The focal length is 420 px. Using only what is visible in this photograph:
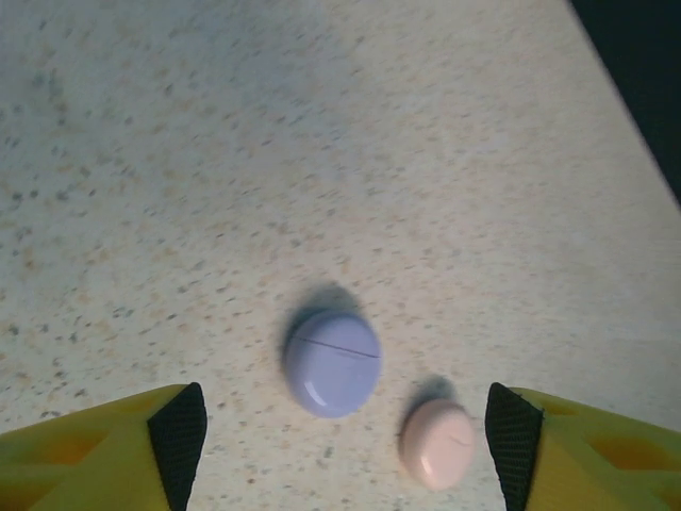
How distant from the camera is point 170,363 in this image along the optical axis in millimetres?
164

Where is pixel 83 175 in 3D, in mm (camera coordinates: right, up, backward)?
(-92, 29, -148)

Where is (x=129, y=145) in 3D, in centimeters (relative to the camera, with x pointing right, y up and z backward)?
(-8.0, 4.2, -15.6)

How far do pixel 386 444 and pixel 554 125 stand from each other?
0.287 meters

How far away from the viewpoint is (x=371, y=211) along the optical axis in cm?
22.6

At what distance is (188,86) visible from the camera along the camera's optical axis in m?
0.170

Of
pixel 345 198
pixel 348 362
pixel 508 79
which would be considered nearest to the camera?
pixel 348 362

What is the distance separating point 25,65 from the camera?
138mm

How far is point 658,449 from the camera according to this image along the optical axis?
0.063 meters

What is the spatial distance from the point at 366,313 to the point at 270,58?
0.443 feet

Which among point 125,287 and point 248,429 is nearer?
point 125,287

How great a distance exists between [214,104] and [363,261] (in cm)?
10.5

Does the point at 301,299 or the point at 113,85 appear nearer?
the point at 113,85

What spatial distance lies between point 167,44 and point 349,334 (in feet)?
0.473

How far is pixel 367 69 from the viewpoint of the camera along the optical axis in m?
0.226

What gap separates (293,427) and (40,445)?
14.2cm

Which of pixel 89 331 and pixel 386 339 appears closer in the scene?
pixel 89 331

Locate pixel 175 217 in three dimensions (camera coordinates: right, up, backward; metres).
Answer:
(-0.066, 0.015, -0.166)

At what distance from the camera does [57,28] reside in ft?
0.472

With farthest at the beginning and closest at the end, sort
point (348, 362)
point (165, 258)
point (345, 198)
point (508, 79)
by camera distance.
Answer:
point (508, 79) → point (345, 198) → point (348, 362) → point (165, 258)

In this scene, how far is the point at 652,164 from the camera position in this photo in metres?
0.474

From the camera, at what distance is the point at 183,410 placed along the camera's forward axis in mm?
84

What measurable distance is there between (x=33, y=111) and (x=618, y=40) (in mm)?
456
